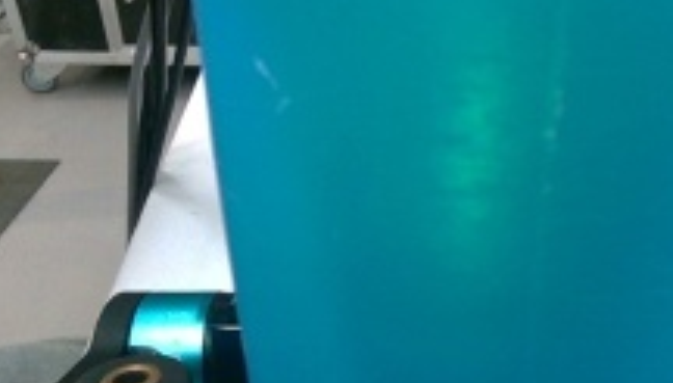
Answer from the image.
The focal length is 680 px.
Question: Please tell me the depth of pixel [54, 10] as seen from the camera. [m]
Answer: The camera is 1.815m from pixel [54, 10].

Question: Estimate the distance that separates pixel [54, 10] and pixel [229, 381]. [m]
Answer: Around 1.928m, point to point.

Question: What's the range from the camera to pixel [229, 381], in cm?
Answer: Pixel [229, 381] sits about 8.5cm away.

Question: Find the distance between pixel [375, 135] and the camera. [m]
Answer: The camera is 0.046m from pixel [375, 135].

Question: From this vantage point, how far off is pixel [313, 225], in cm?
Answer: Maybe 5.2cm.

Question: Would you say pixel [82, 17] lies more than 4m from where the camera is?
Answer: No.

